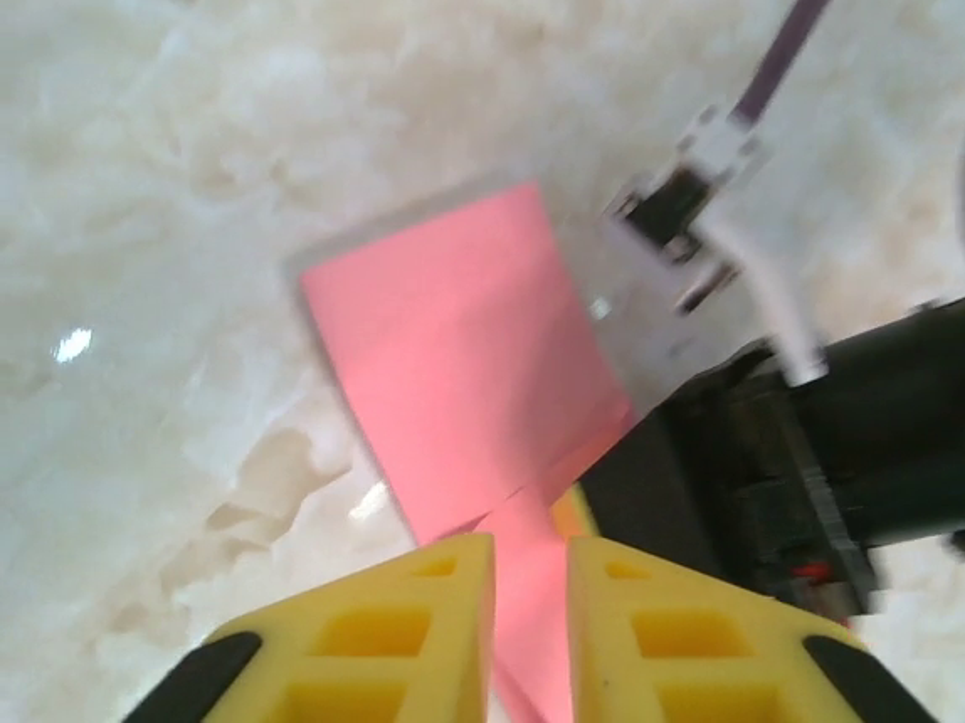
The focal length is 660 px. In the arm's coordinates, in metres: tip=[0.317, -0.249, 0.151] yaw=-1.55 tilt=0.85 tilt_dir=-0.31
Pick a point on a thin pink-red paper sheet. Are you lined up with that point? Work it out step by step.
Thin pink-red paper sheet: at (483, 394)
Where the gripper would land if it went straight down: (383, 556)
Offset right in the picture ≈ 0.031 m
Offset up in the picture ≈ 0.057 m
Picture right, in the arm's axes = (cos(yaw), sin(yaw)) = (cos(-1.55), sin(-1.55)) = (0.021, -1.000)
Picture up, in the arm's axes = (-sin(yaw), cos(yaw)) = (1.000, 0.021)
Move = offset right × picture right + offset up × picture up = 0.031 × (0.021, -1.000) + 0.057 × (1.000, 0.021) = (0.058, -0.030) m
Target = tip + move = (0.317, -0.249) + (0.058, -0.030) = (0.375, -0.279) m
Distance to move = √(0.058² + (-0.030)²) = 0.065 m
Lined up (within 0.02 m)? 0.065 ≥ 0.02, so no
